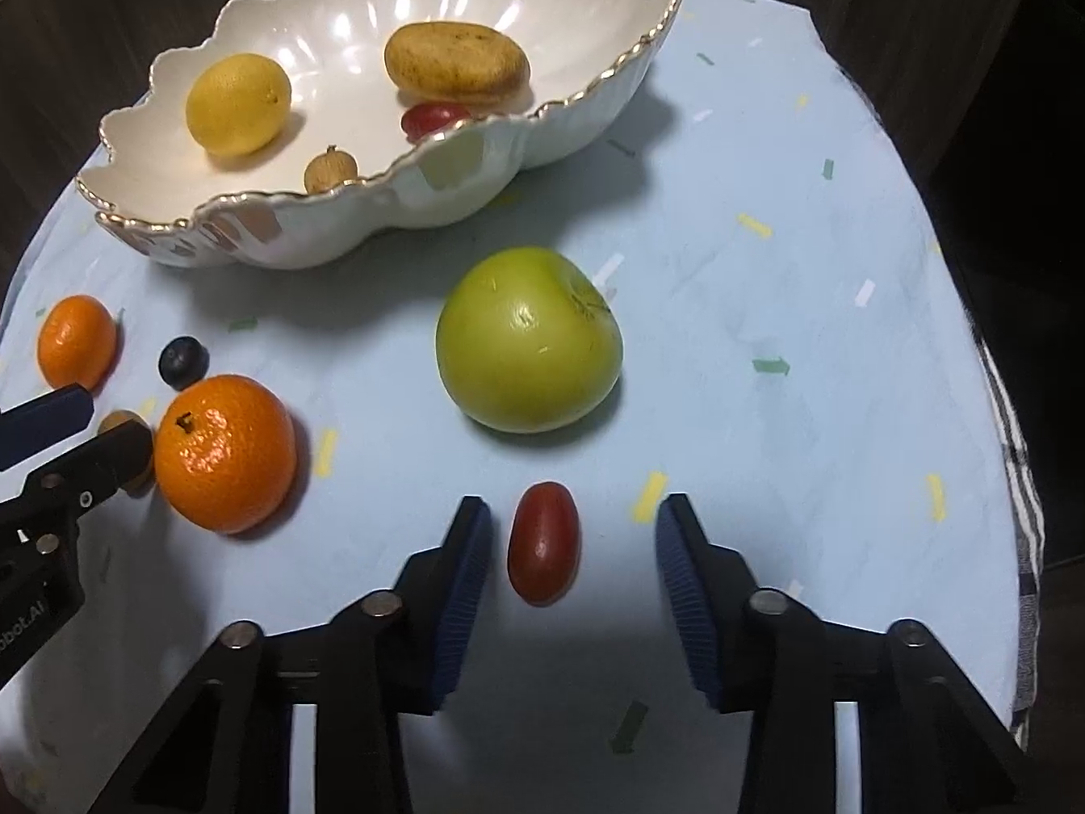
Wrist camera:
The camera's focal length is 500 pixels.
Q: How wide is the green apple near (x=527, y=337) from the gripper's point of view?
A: Approximately 4.5 centimetres.
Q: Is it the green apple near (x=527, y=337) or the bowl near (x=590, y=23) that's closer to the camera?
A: The green apple.
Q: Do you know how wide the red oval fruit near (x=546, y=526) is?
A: Approximately 1.7 centimetres.
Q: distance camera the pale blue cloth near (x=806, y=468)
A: Approximately 13.4 centimetres.
